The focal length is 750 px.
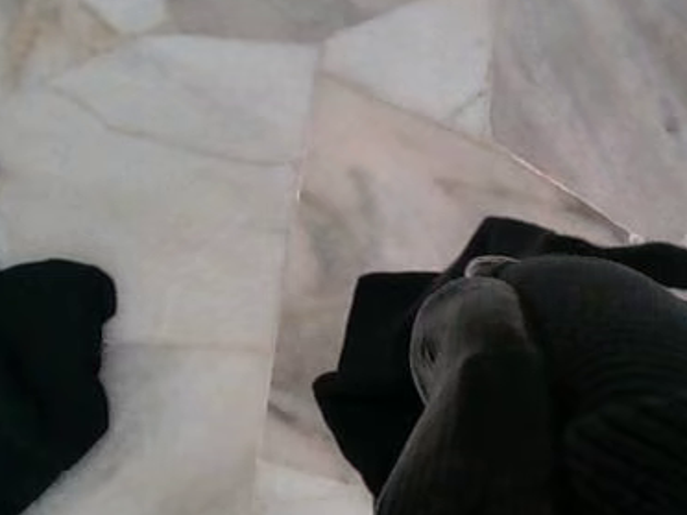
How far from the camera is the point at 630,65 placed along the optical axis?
72.4cm

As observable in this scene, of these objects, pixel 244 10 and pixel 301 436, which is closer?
pixel 301 436

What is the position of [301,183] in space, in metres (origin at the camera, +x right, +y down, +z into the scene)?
(-0.037, -0.070, 0.737)

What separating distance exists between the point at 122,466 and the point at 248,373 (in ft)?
0.45

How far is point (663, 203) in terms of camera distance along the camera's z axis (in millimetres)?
681

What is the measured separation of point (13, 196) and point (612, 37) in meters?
0.61

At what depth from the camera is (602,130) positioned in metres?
0.71

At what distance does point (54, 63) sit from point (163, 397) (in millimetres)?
368

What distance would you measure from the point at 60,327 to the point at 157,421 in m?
0.12

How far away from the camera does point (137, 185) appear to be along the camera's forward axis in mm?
760

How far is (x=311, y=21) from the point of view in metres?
0.79

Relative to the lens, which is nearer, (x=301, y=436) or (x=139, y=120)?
(x=301, y=436)

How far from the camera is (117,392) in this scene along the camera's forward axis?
701 mm

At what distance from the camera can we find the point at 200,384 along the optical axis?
69.3 cm

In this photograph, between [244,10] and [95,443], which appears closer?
[95,443]

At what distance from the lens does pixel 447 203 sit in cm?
71.1

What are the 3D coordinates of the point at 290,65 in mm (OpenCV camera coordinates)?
(-49, -190, 775)

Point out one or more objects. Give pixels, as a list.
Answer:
- black garment (634, 377)
